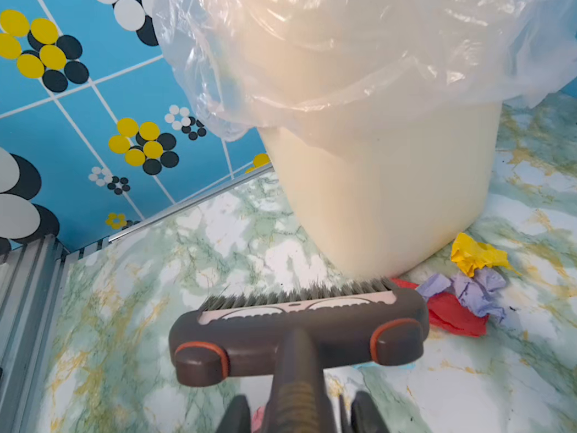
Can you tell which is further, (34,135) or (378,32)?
(34,135)

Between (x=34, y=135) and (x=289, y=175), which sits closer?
(x=289, y=175)

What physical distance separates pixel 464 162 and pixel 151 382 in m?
0.344

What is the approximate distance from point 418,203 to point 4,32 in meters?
0.501

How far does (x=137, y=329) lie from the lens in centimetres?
41.8

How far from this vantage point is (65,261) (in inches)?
22.46

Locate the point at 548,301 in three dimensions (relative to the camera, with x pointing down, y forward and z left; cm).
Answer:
(6.7, 30.9, -21.8)

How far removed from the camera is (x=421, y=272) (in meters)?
0.362

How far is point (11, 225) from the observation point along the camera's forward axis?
0.573 meters

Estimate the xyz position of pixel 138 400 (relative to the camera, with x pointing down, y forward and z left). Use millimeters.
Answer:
(163, 359, 141)

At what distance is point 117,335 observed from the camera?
42.0 cm

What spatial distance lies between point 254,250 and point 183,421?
0.594 feet

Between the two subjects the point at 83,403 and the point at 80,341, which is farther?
the point at 80,341

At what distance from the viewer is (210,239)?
1.583 feet

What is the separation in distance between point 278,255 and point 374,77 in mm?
262

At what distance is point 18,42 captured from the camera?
444 millimetres

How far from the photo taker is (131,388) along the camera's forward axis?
0.370 meters

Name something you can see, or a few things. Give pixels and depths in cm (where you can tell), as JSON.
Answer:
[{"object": "red scrap", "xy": [453, 320], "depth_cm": 31.7}, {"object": "purple scrap", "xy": [472, 291], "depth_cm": 31.6}, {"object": "bin", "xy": [384, 180], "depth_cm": 26.8}, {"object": "yellow scrap", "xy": [475, 254], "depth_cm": 32.3}, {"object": "brush", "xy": [295, 339]}]
